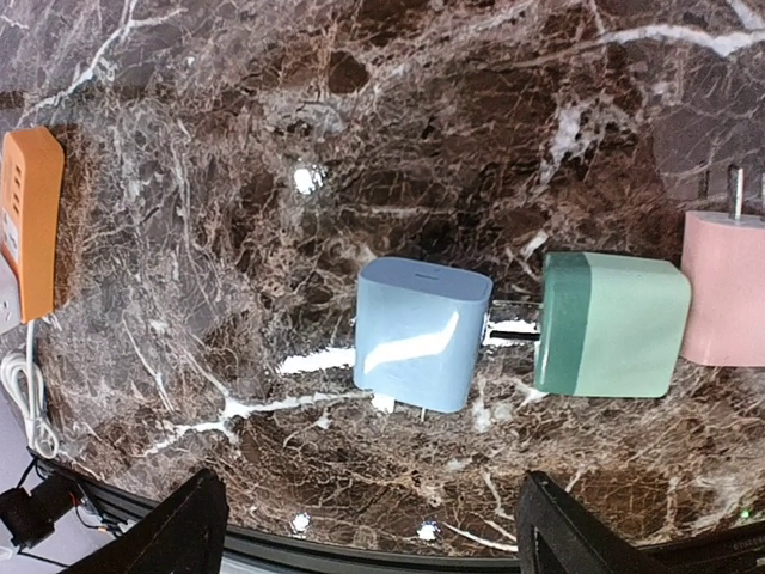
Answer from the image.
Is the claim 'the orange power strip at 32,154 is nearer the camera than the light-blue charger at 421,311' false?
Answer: Yes.
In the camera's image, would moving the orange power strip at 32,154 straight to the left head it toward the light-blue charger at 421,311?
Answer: No.
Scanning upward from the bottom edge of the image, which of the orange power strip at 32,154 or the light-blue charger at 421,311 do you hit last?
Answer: The orange power strip.
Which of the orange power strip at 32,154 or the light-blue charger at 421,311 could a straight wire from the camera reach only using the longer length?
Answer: The orange power strip.
